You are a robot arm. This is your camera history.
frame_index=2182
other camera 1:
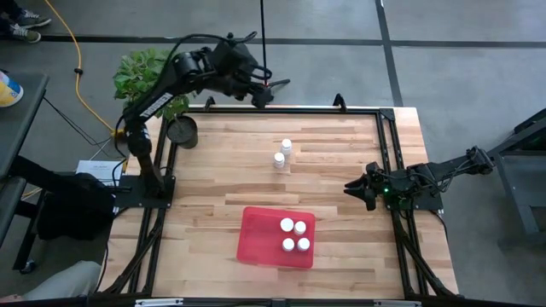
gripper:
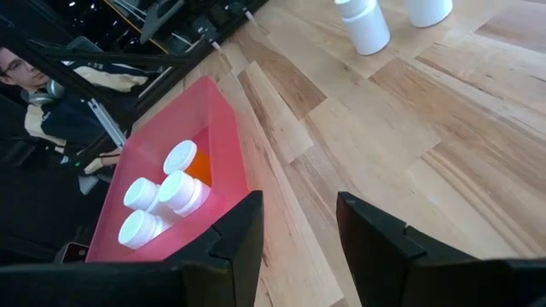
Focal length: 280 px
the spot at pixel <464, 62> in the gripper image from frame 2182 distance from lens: 9.6 inches
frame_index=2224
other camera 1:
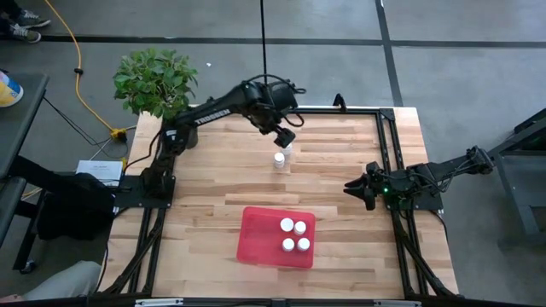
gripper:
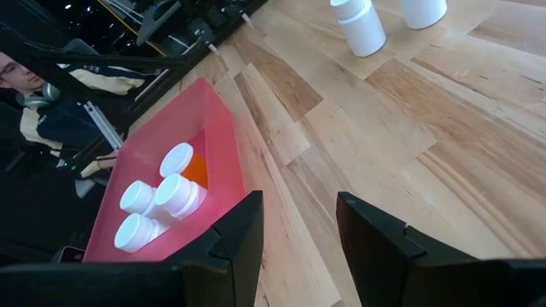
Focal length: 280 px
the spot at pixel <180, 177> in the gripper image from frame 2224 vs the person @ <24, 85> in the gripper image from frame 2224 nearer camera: the spot at pixel <180, 177> in the gripper image from frame 2224
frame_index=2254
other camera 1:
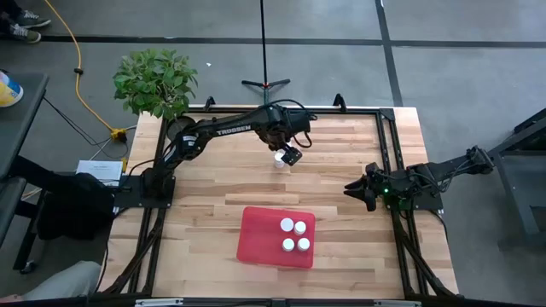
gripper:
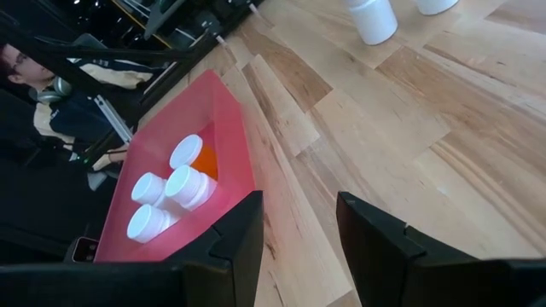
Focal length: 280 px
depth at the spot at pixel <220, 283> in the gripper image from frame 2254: 2.1 inches
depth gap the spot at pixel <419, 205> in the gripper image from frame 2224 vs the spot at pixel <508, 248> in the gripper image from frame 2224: 1.6 inches
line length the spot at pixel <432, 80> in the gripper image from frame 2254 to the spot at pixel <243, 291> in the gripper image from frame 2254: 9.9 inches
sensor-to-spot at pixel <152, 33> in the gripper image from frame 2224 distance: 44.4 inches
